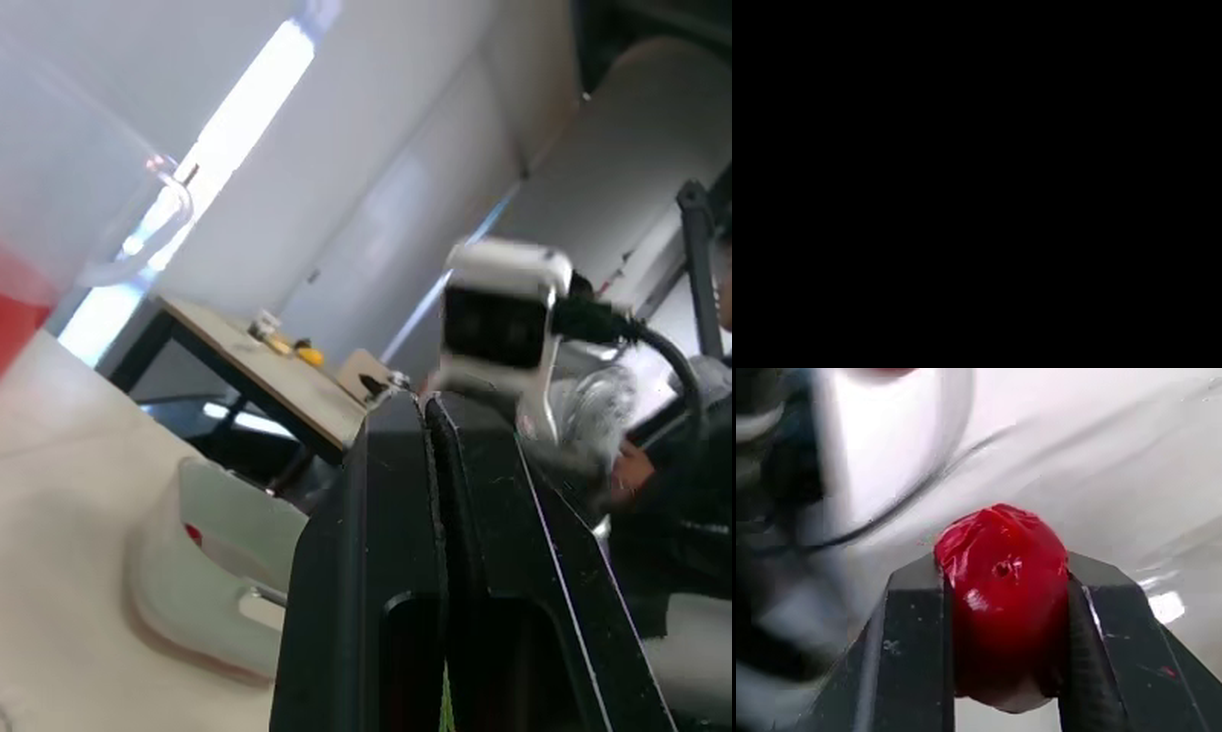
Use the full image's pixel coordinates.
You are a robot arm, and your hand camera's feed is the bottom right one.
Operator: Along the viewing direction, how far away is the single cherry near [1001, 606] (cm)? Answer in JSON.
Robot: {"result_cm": 7.8}
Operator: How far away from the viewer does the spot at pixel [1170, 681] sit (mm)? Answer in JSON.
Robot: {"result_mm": 64}
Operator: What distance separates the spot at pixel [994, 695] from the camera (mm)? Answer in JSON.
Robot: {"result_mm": 83}
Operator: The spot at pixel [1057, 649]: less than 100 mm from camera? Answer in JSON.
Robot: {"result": true}
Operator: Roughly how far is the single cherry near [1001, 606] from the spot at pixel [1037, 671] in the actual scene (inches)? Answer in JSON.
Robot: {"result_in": 0.4}
